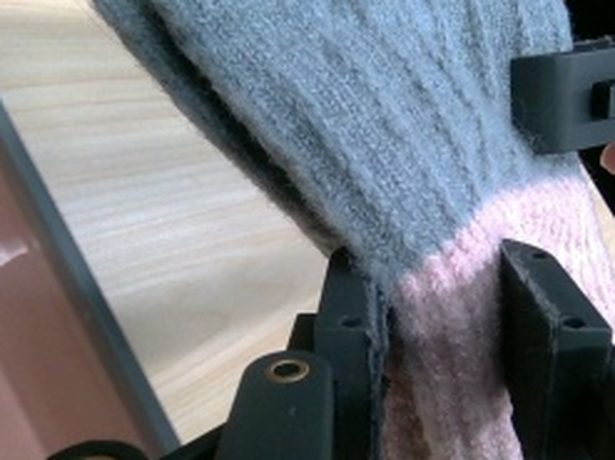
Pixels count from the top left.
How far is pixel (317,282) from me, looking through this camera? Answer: 0.300 m.
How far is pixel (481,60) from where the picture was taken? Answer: 0.118 m.
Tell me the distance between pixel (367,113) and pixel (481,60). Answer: 0.049 m.
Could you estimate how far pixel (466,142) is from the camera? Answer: 0.095 m.
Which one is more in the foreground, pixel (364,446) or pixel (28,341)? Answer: Pixel (364,446).
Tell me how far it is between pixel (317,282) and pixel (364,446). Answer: 0.221 m.
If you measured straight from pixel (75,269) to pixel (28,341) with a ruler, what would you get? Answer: 0.057 m.
